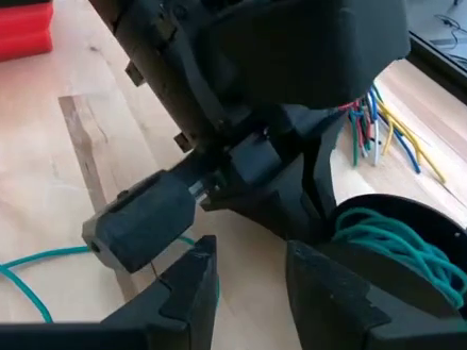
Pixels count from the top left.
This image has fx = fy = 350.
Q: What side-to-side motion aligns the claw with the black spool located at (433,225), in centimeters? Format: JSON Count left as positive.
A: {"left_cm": -8.2}
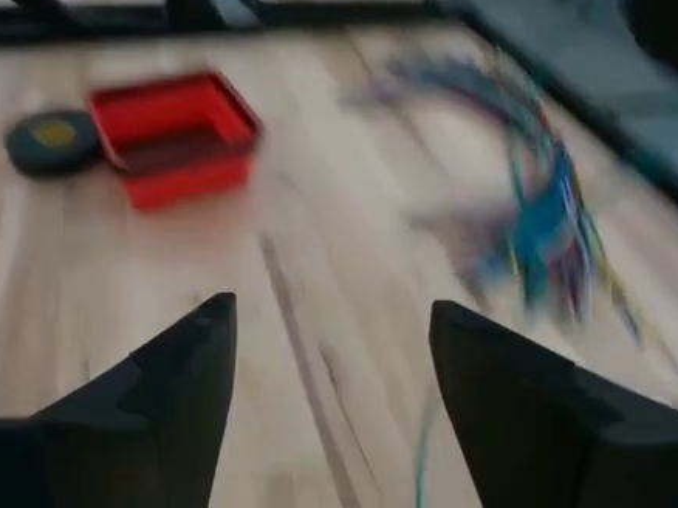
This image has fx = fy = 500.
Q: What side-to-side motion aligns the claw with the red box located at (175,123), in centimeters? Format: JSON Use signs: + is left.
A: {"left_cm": 11.3}
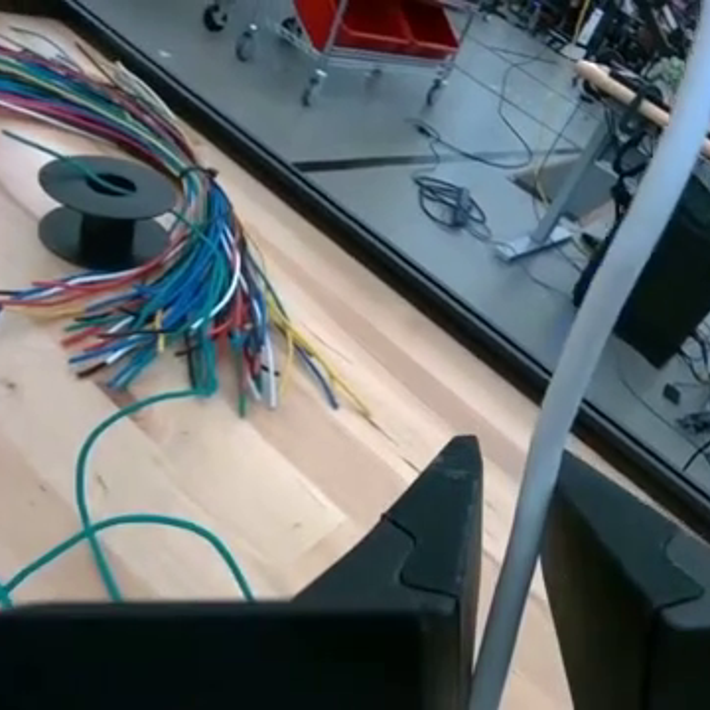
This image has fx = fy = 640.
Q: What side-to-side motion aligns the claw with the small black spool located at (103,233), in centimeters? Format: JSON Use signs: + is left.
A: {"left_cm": 19.8}
